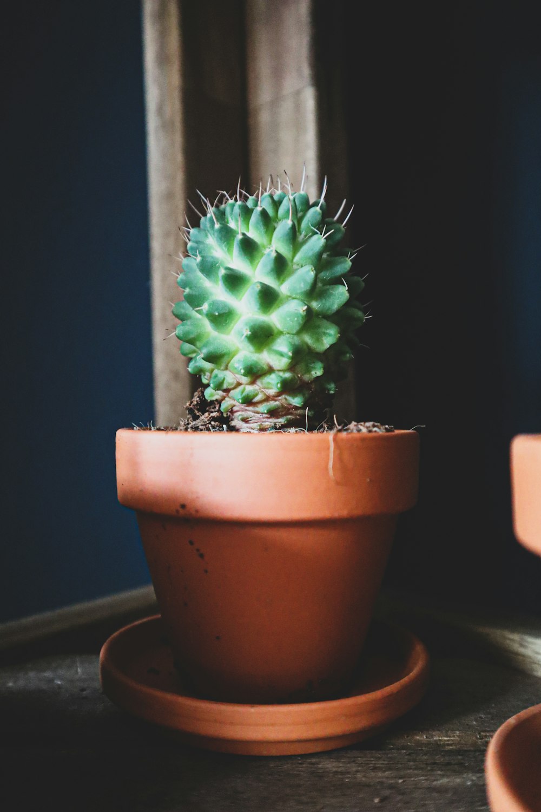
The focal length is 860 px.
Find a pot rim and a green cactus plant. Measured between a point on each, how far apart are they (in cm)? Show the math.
Pot rim: at (267, 474), depth ≈ 27.0 cm
Green cactus plant: at (268, 308), depth ≈ 28.4 cm
Offset across the image ≈ 5.4 cm
Depth offset = 28.4 - 27.0 = 1.4 cm
Straight-line distance = sqrt(offset across the image^2 + depth offset^2) = sqrt(5.4^2 + 1.4^2) = 5.6 cm
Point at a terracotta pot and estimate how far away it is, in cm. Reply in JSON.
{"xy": [268, 550], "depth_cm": 27.6}
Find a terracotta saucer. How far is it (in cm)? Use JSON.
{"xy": [263, 724], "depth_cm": 26.9}
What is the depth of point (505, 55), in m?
0.38
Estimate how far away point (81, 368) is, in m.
0.41
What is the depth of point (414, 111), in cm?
40.7
